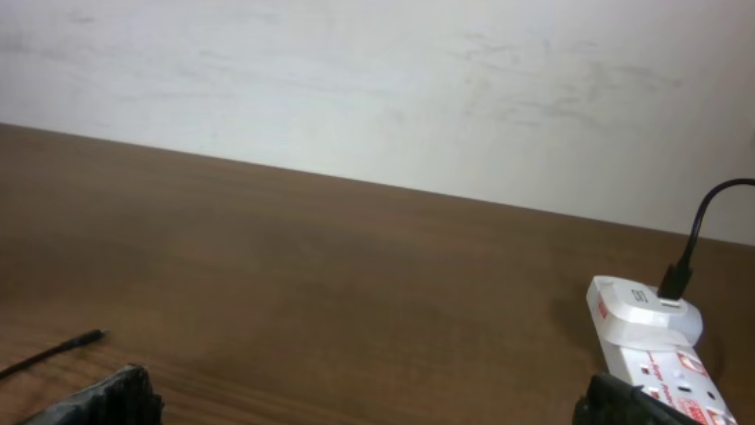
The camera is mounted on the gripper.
Query: Distance between end-effector fingertips and the white adapter at (647, 327)?
A: 882 mm B: 522 mm C: 183 mm D: 309 mm
Result: D
